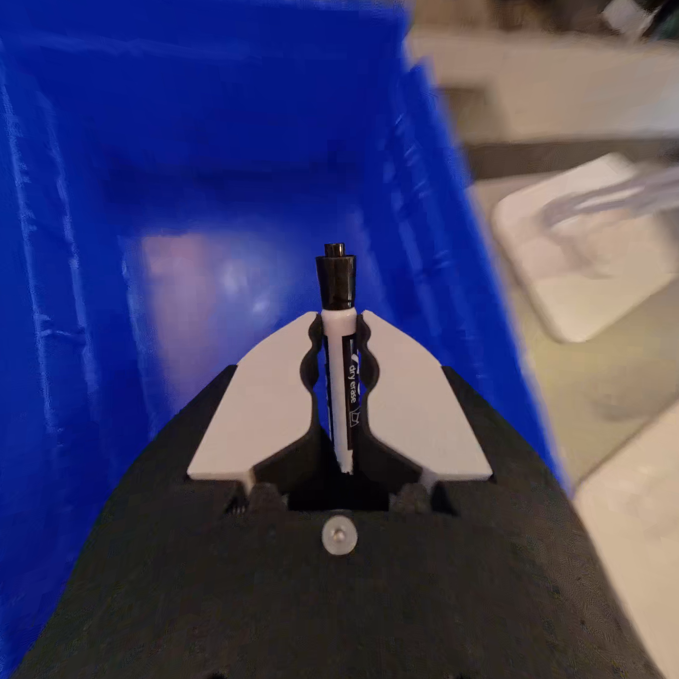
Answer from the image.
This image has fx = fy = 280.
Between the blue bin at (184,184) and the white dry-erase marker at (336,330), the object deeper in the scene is the blue bin.
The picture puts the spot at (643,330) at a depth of 32.5 cm.
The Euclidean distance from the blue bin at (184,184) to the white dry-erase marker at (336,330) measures 18.9 cm.
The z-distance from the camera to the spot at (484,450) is 6.7 cm.
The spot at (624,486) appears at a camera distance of 27.5 cm.
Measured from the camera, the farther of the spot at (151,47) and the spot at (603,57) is the spot at (603,57).
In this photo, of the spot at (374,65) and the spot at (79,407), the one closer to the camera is the spot at (79,407).
